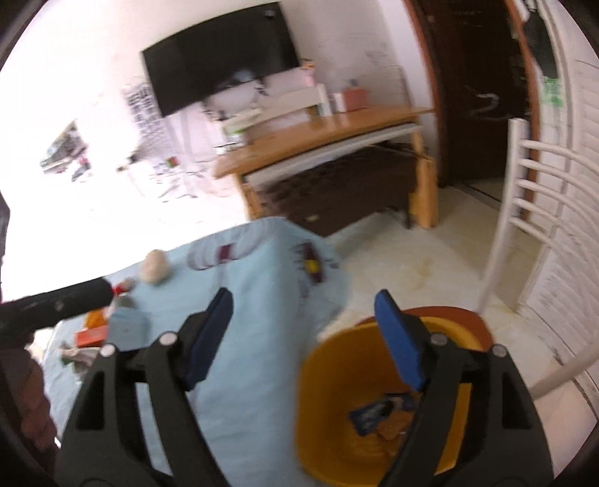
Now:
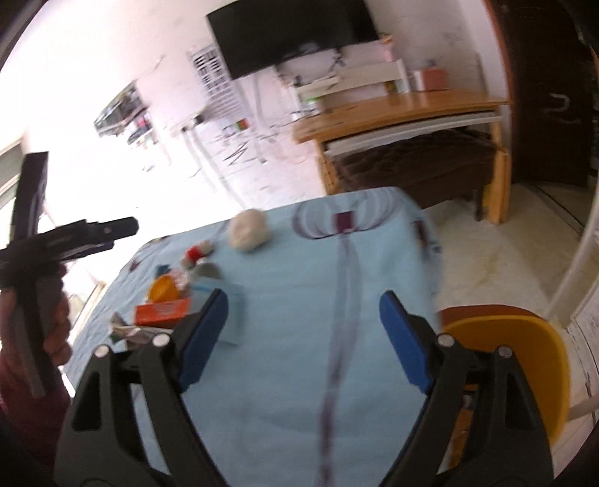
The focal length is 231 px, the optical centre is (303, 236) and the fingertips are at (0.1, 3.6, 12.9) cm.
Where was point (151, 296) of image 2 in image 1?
[87, 324]
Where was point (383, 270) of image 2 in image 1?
[242, 292]
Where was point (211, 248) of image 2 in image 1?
[130, 284]
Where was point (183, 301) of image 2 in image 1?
[107, 326]
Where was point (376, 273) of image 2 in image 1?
[237, 294]
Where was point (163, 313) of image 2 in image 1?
[94, 337]
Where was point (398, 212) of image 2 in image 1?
[268, 240]
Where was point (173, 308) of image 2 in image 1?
[101, 332]
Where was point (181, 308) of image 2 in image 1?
[105, 332]
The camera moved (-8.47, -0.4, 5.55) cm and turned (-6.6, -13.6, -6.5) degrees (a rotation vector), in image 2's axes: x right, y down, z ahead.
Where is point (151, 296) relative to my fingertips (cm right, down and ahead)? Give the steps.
Same point in image 1: (87, 324)
Lens distortion: too large to triangulate
Depth by eye: about 21.8 cm
Right of the camera: about -17.5 cm
Down from the camera: about 7.0 cm
Offset = (right, down, depth) - fingertips = (-17.5, 7.0, 21.8) - (0.1, 3.6, 12.9) = (-17.6, 3.4, 8.9) cm
Between the fingers? no
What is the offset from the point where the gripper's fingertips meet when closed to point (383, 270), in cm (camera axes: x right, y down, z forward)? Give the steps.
Same point in image 1: (242, 292)
Lens distortion: too large to triangulate
Depth by eye: about 19.8 cm
Right of the camera: about 7.2 cm
Down from the camera: about 3.1 cm
Offset = (right, down, depth) - fingertips = (7.2, 3.1, 19.8) - (0.1, 3.6, 12.9) = (7.1, -0.5, 6.9) cm
Between the fingers? no
